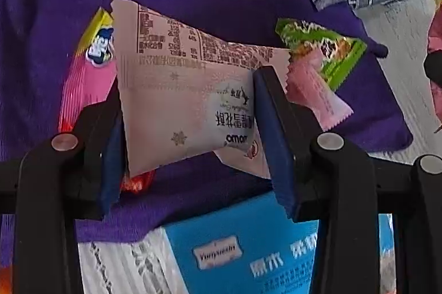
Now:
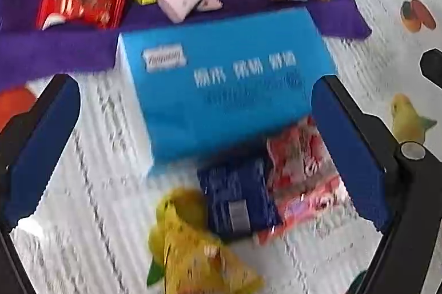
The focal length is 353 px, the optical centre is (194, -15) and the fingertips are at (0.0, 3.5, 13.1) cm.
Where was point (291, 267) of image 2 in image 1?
out of view
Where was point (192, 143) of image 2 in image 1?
out of view
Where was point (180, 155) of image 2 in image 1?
out of view
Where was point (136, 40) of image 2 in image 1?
[183, 234]
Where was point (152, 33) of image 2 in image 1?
[201, 222]
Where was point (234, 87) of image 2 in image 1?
[291, 266]
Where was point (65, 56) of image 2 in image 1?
[93, 230]
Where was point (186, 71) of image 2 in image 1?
[241, 263]
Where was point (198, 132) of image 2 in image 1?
out of view
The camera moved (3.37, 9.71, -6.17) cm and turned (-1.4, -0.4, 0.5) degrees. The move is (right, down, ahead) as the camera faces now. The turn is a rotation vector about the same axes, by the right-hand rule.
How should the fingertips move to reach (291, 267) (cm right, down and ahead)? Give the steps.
Same point in image 1: out of view, so can't triangulate
Depth by eye ≈ 19.0 cm
Right of the camera ≈ 7.1 cm
Down from the camera ≈ 20.7 cm
Offset = (right, down, depth) - fingertips = (7.1, 20.7, 19.0) - (0.0, 3.5, 13.1) = (7.1, 17.2, 5.9) cm
If I closed now, would that point be between the fingertips? no
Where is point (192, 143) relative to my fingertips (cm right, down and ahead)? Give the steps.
Same point in image 1: out of view, so can't triangulate
Depth by eye ≈ 19.0 cm
Right of the camera ≈ -0.1 cm
Down from the camera ≈ 9.1 cm
Offset = (right, down, depth) - fingertips = (-0.1, 9.1, 19.0) - (0.0, 3.5, 13.1) = (-0.1, 5.6, 5.9) cm
If I closed now, would that point be between the fingertips? no
